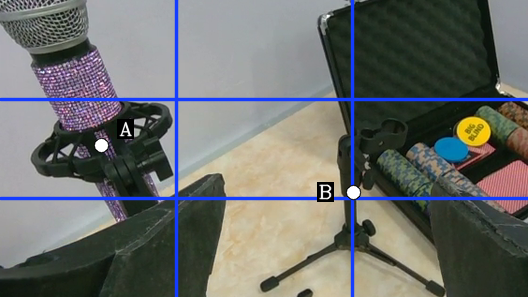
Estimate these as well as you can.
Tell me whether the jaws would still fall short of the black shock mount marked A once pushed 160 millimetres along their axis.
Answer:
No.
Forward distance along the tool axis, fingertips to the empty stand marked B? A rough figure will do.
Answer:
Close to 153 millimetres.
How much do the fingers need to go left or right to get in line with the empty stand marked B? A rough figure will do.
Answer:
Just about 33 millimetres right.
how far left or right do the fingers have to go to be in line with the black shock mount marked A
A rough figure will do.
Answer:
About 153 millimetres left.
